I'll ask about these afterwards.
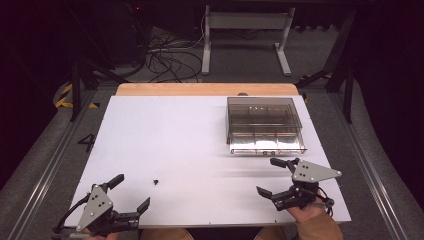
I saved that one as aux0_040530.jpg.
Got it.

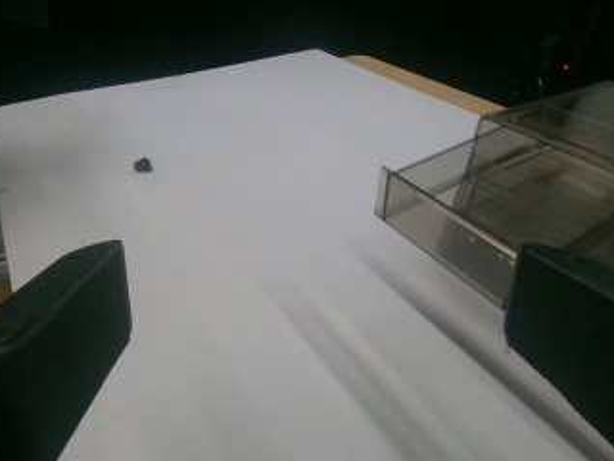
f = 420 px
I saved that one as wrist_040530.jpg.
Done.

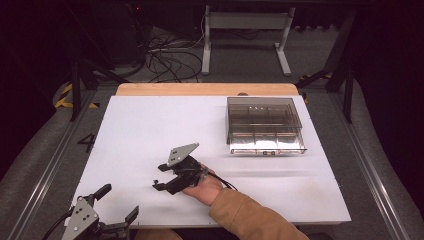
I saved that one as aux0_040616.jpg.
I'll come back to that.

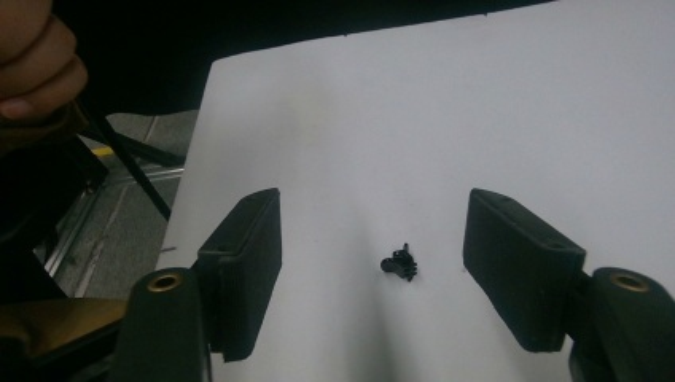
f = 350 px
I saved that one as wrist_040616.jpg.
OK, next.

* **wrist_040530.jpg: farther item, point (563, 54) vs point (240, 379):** point (563, 54)
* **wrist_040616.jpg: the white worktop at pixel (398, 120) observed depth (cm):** 23.6
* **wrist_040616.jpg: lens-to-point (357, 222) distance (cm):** 18.4
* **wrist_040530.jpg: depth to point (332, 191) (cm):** 37.1
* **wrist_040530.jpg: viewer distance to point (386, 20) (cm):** 148.1
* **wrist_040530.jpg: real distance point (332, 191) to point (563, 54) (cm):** 211.4
